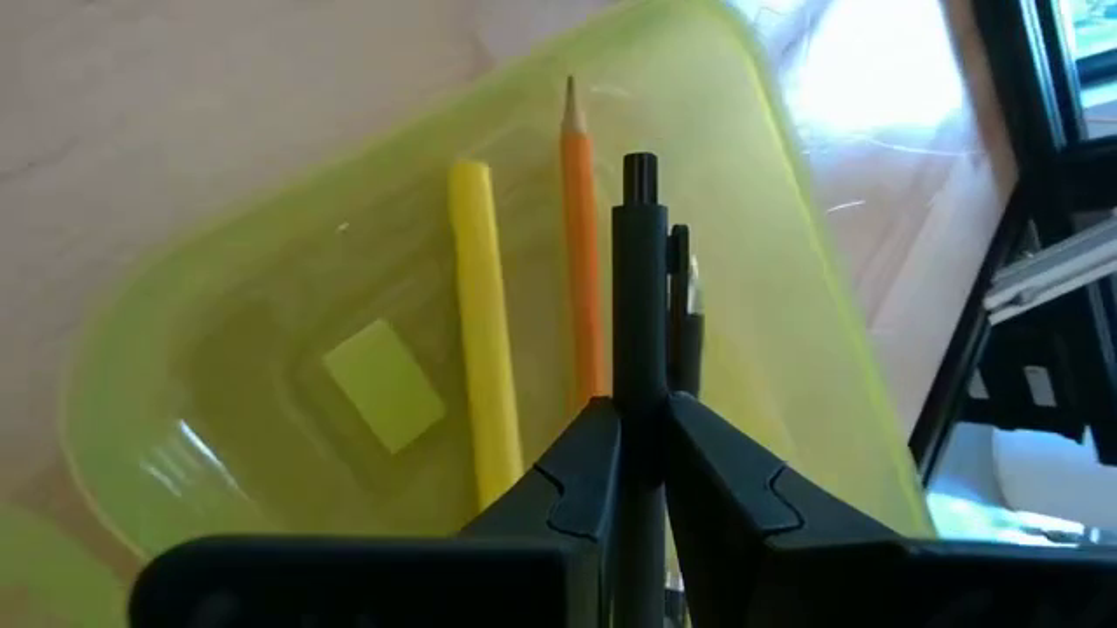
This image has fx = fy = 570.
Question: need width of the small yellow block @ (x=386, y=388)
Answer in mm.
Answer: roughly 15 millimeters

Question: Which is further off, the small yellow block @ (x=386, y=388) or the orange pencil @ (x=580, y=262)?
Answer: The orange pencil, it's more distant.

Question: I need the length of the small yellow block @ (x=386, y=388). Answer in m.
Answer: close to 0.026 meters

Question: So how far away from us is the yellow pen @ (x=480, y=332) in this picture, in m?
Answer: 0.125 meters or so.

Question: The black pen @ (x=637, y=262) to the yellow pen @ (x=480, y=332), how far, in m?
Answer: The distance is about 0.044 meters.

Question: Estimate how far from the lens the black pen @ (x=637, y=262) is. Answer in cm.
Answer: About 9.5 centimeters.

